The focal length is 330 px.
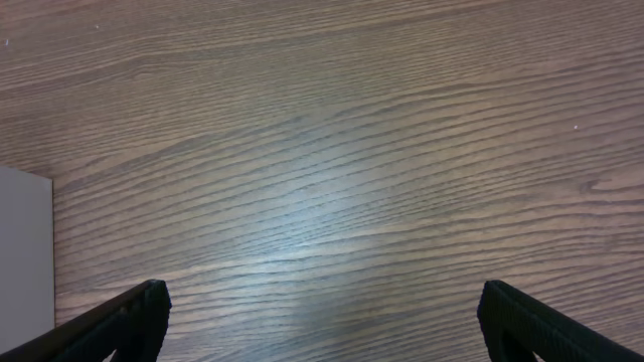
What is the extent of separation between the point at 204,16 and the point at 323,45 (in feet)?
0.435

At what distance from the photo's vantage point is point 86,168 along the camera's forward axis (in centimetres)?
30.8

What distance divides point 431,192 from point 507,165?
0.076 m

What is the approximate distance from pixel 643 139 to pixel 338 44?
300 millimetres

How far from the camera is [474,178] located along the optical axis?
0.969ft

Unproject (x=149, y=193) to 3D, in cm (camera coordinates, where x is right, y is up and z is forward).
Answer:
(-15.7, -1.3, 30.0)

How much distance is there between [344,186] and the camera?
297 millimetres

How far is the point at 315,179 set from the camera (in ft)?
0.983

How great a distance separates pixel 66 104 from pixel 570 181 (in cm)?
48.8

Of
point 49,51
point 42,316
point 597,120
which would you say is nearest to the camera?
point 42,316

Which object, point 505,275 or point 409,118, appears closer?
point 505,275

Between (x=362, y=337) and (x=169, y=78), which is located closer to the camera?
(x=362, y=337)

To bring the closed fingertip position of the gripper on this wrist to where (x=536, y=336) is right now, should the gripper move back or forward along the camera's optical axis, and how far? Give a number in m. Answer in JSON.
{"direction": "back", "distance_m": 0.025}

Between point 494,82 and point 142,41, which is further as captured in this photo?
point 142,41

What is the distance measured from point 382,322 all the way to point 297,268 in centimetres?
8.3

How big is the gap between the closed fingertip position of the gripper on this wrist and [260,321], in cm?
20.1

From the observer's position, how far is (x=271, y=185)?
0.299 m

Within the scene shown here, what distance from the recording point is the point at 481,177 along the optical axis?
0.970ft

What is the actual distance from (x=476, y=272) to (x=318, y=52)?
0.832ft

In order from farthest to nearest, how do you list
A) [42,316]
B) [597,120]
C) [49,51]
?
1. [49,51]
2. [597,120]
3. [42,316]

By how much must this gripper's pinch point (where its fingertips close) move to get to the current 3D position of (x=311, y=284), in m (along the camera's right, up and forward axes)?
(-0.006, -0.054, 0.183)

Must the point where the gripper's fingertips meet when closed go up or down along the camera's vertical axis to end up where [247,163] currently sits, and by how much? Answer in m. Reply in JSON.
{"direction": "up", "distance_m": 0.050}

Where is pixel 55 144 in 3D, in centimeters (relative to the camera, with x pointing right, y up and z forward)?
(-25.6, 3.4, 31.4)

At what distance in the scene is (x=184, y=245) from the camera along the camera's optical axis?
0.288m

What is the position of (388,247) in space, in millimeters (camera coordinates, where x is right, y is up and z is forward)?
(60, -59, 283)

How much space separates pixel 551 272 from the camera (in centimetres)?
27.5

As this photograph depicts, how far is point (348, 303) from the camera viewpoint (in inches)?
10.73
